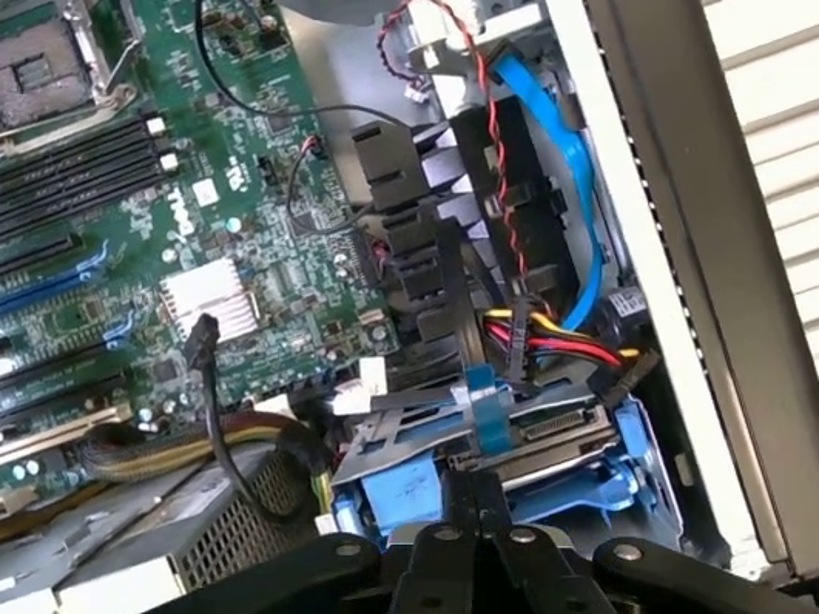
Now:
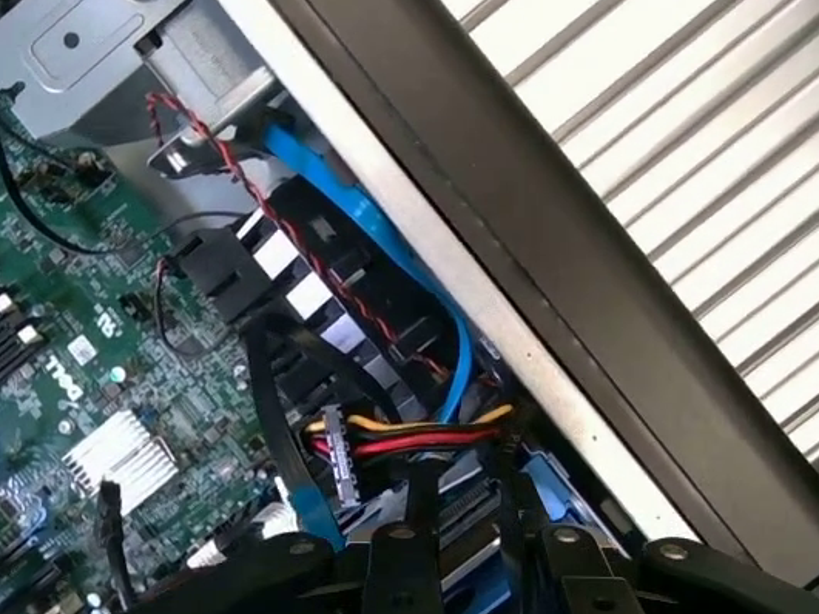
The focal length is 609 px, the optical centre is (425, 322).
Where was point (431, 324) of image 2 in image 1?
[557, 272]
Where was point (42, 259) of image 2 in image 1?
[197, 99]
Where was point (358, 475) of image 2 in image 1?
[528, 360]
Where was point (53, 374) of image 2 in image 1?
[172, 204]
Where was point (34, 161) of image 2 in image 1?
[222, 7]
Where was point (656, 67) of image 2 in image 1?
[793, 121]
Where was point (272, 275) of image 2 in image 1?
[431, 184]
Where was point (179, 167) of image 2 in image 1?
[431, 62]
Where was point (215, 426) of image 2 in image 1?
[302, 300]
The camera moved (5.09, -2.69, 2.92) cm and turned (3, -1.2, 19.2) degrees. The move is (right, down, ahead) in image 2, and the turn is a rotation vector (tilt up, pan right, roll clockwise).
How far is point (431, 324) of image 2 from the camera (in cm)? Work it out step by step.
Match in image 1: (557, 272)
Lens distortion: small
Corrected for the turn = (557, 272) rotated by (-3, 1.2, -19.2) degrees = (551, 261)
Parallax in x = 551 - 431 = 120 px
Pixels from centre = 551 - 425 = 126 px
Depth = (focal length × move right - pixels from centre × move ahead) / parallax = (609 × 5.09 - 126 × 2.92) / 120 = (3099.81 - 367.92) / 120 = 2731.89 / 120 = 22.8 cm
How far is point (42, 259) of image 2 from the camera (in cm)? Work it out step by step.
Match in image 1: (197, 99)
Lens distortion: small
Corrected for the turn = (197, 99) rotated by (-3, 1.2, -19.2) degrees = (160, 218)
Parallax in x = 160 - 42 = 118 px
Pixels from centre = 160 - 425 = -265 px
Depth = (focal length × move right - pixels from centre × move ahead) / parallax = (609 × 5.09 - (-265) × 2.92) / 118 = (3099.81 - (-773.8)) / 118 = 3873.61 / 118 = 32.8 cm
